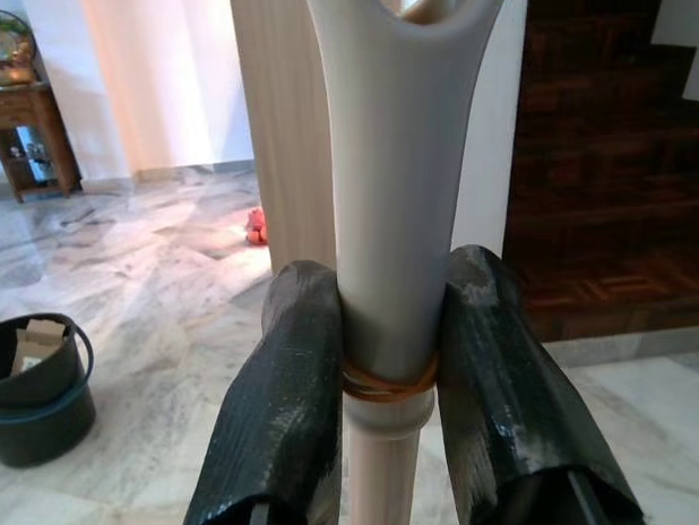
### Seen from the camera, which is farther off, point x=272, y=102 or point x=682, y=442?
A: point x=272, y=102 B: point x=682, y=442
A

### Camera-to-point x=109, y=433 range?
A: 272 mm B: 549 mm C: 135 mm D: 1108 mm
D

### What's the distance from my viewpoint to point x=405, y=246?
A: 73 mm B: 103 mm
A

### What's the depth to point x=75, y=465?
A: 1033 mm B: 275 mm C: 142 mm D: 533 mm
A

### What depth does the camera see point x=417, y=177 at?
A: 68 mm B: 45 mm
A

